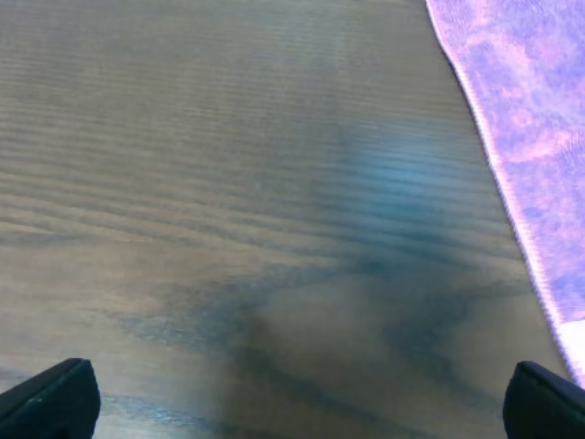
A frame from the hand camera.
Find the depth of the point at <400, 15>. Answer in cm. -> ~28.2 centimetres
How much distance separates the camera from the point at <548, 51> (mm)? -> ~270 millimetres
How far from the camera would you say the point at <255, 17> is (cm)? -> ~28.0 centimetres
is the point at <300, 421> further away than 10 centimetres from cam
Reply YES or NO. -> YES
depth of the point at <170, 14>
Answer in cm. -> ~28.0 centimetres
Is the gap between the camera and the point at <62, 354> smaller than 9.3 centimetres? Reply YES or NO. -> NO
